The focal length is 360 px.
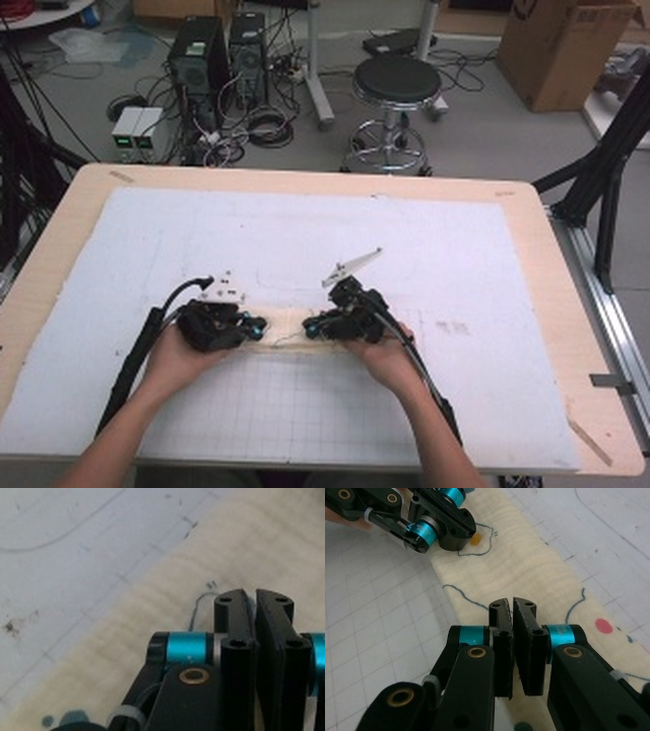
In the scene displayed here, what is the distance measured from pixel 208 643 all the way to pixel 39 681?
7.3 centimetres

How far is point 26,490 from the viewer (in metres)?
0.170

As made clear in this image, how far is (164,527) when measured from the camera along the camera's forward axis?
0.155 metres

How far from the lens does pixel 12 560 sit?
153 millimetres

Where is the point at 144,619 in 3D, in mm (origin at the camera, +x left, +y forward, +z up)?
(5, 101, -3)

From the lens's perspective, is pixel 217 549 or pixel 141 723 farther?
pixel 217 549

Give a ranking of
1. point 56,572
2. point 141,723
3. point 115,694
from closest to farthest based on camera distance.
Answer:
point 141,723, point 115,694, point 56,572

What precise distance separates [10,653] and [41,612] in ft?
0.058

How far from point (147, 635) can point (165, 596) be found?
0.042ft

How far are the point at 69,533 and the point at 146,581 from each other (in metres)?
0.065

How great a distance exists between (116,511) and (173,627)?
0.266 ft

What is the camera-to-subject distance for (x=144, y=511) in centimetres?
16.0

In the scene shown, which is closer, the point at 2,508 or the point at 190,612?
the point at 190,612

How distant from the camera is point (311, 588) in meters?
0.106

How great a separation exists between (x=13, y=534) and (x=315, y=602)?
0.125 metres

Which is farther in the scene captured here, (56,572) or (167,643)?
(56,572)

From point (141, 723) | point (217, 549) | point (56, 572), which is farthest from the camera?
point (56, 572)

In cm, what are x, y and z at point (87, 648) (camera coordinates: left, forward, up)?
(2.0, 10.0, -1.1)

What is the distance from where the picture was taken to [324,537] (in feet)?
0.389

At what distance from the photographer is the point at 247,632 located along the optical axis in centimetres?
7.9

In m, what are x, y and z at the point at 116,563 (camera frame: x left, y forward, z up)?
(0.018, 0.148, 0.019)

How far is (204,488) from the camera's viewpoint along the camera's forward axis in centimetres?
16.3

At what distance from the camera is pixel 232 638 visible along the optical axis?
0.075 meters
